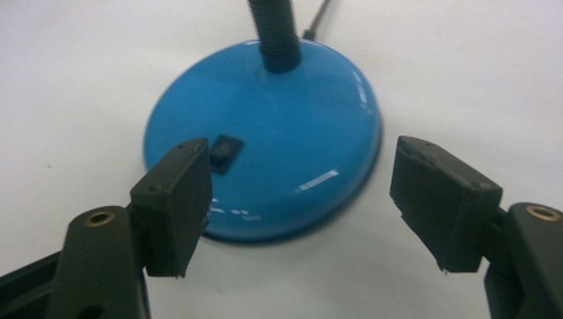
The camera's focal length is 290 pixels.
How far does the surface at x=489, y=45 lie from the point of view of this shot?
19.8 cm.
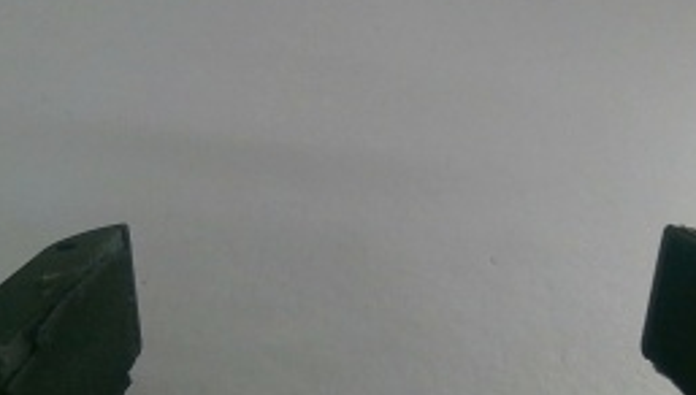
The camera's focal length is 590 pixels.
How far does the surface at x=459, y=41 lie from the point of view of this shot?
23.5 cm.
